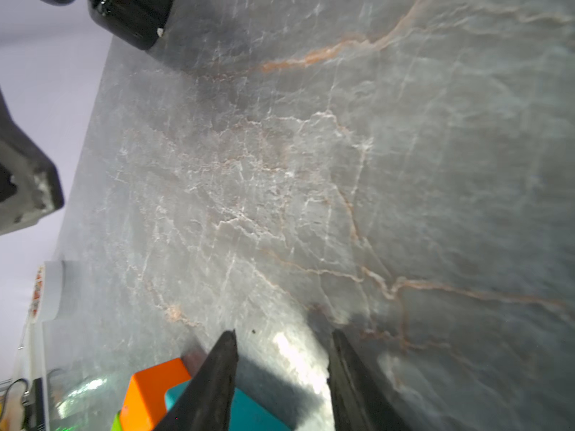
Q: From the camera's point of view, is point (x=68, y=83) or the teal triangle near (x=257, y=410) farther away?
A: point (x=68, y=83)
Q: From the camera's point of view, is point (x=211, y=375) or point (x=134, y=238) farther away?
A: point (x=134, y=238)
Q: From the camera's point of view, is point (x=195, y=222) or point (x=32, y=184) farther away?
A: point (x=195, y=222)
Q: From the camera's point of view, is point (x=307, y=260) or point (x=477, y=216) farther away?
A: point (x=307, y=260)
